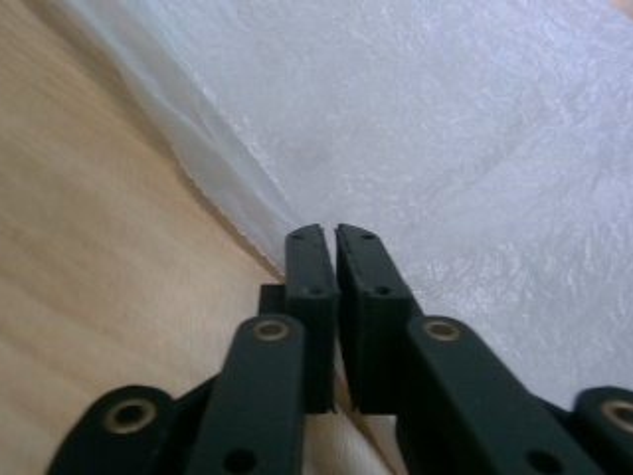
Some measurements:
**Checking: how far is the spot at [384, 80] from the spot at [355, 434]? In m, please. Reply in plain English.**
Going straight from the spot at [384, 80] to the spot at [355, 434] covers 0.131 m.

**If you measured straight from the spot at [594, 341] to the spot at [424, 187] with a ruler, what would you get? In m, please. Reply in plain English.**
The distance separating the spot at [594, 341] and the spot at [424, 187] is roughly 0.065 m.

**How far into the scene is the spot at [594, 341], counting from the camera? In m, please. Reply in plain English.**
Measured from the camera, the spot at [594, 341] is 0.124 m away.

**The spot at [424, 187]: less than 0.06 m from camera?**
no

**Quick one: how much further out is the spot at [384, 80] than the spot at [224, 159]? In m, please. Reply in plain English.**
Behind the spot at [224, 159], at a greater camera distance, sits the spot at [384, 80], by 0.051 m.

**What distance separates the spot at [620, 369] from the camera? In m, please. Reply in plain English.**
The distance between the lens and the spot at [620, 369] is 0.101 m.

